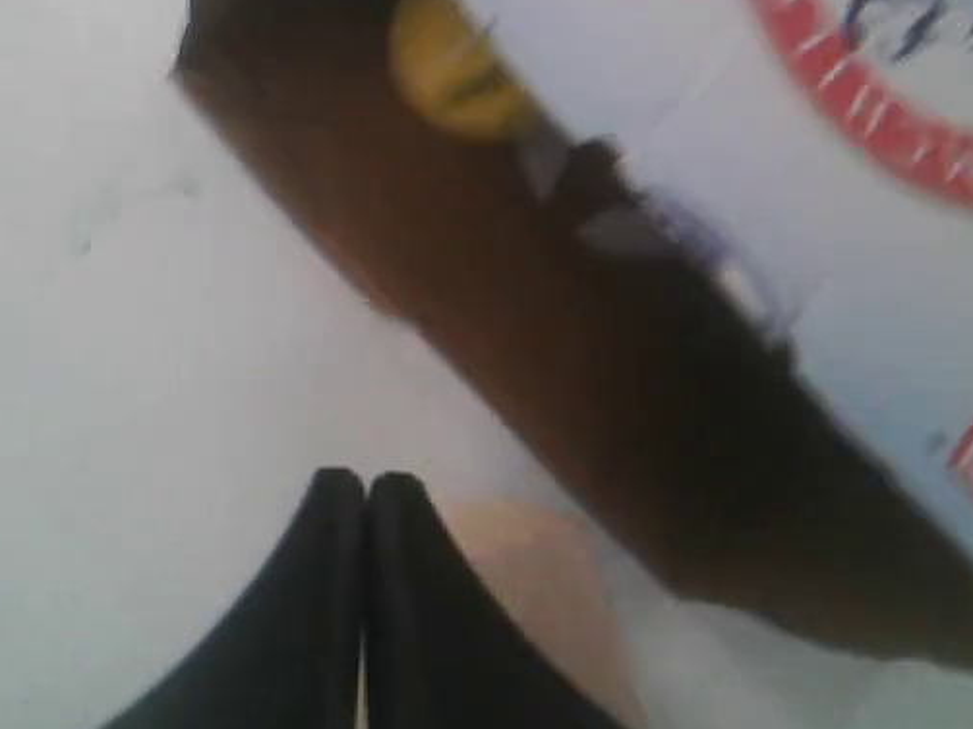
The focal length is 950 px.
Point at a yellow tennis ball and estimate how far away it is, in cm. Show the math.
Pixel: (453, 80)
Edges: (400, 2), (497, 140)
Apparent size = sqrt((497 - 400)**2 + (140 - 2)**2) = 169 px
True size ~ 5.5 cm
Depth = focal length * true size / apparent size = 950 * 5.5 / 169 = 30.9 cm
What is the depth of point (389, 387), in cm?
29.1
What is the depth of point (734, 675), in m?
0.31
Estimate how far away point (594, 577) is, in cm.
23.6
